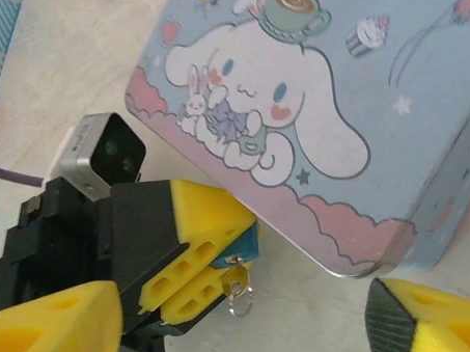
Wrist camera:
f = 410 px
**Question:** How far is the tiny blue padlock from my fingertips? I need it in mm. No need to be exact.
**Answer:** 94 millimeters

